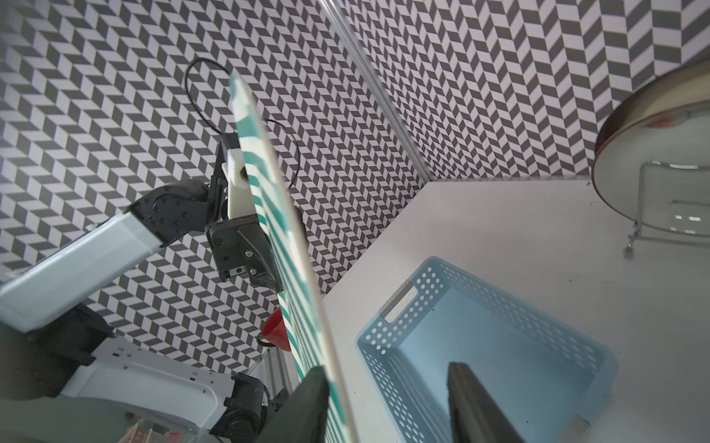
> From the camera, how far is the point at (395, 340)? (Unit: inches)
17.7 inches.
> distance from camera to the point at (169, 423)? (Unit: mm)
395 millimetres.
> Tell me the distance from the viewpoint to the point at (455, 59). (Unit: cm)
52.7 centimetres.
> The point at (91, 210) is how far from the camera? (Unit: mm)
523 millimetres.
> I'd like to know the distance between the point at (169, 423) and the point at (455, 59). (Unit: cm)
81.4 centimetres.
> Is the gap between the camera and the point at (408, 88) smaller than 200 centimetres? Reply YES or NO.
YES.
